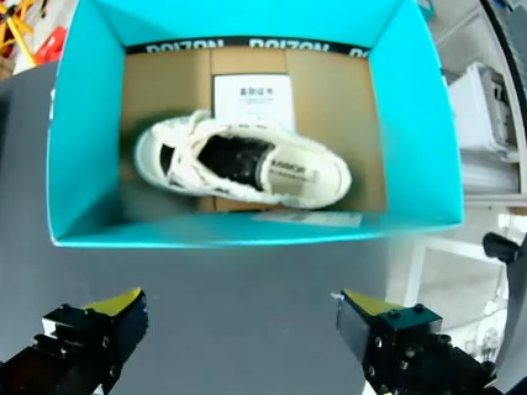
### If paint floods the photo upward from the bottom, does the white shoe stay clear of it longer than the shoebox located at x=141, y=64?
no

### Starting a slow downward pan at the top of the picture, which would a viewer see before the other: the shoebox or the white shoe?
the shoebox

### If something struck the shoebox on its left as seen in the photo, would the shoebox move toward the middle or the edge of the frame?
the middle

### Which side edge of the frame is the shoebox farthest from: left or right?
right

